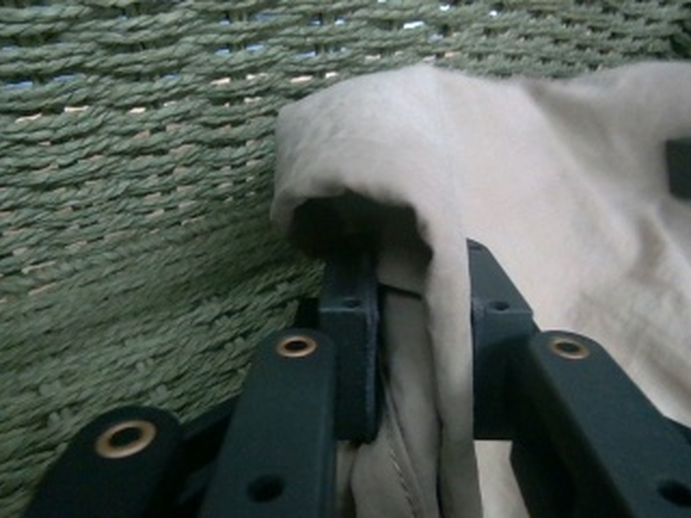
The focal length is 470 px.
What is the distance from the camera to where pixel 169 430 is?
6.2cm

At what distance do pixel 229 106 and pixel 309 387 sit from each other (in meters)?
0.11

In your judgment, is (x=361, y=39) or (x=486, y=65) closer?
(x=361, y=39)

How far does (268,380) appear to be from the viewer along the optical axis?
0.220 ft

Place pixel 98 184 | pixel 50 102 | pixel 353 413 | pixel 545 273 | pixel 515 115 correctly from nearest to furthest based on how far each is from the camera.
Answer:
pixel 353 413, pixel 50 102, pixel 98 184, pixel 545 273, pixel 515 115

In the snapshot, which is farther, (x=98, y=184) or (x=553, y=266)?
(x=553, y=266)

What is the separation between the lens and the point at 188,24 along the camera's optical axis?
4.79 inches

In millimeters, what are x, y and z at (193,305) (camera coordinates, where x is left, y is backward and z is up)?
(53, -166, -16)

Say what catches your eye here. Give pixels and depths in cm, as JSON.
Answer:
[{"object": "basket wall", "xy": [65, 216], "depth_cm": 14.7}, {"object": "cloth", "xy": [597, 216], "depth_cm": 18.6}]

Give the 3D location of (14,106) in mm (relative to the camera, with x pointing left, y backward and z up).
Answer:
(80, -115, 37)

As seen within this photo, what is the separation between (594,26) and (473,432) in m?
0.22

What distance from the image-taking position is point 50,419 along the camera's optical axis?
0.453ft

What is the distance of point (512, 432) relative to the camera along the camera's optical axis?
76 mm

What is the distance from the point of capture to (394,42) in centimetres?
16.2

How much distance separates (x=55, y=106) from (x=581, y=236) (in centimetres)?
18.1

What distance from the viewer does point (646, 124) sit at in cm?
19.1

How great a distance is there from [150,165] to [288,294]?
0.210ft

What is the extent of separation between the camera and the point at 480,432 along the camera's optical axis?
8.0 centimetres
